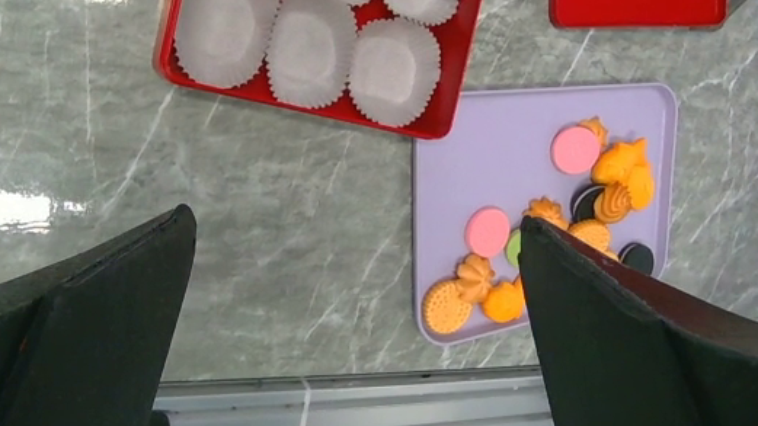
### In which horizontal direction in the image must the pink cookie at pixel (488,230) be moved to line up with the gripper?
Left

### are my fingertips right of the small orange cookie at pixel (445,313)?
No

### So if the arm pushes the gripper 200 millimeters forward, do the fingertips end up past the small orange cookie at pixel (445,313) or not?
Yes

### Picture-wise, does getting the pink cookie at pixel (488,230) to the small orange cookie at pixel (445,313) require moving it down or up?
Down

